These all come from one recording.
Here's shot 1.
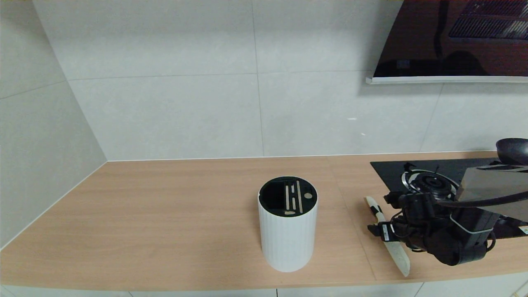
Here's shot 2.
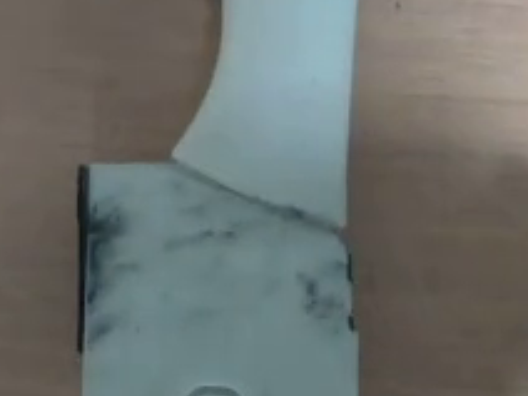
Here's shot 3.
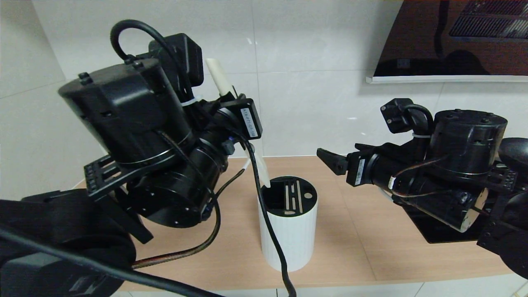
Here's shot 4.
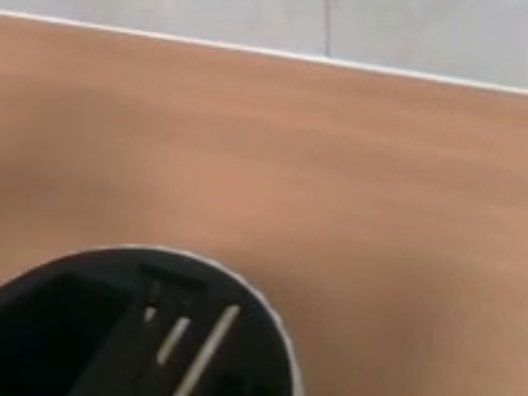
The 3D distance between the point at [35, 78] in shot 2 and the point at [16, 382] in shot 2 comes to 60 mm.
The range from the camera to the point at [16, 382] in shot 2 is 146 mm.
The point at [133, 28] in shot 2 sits 165 mm from the camera.
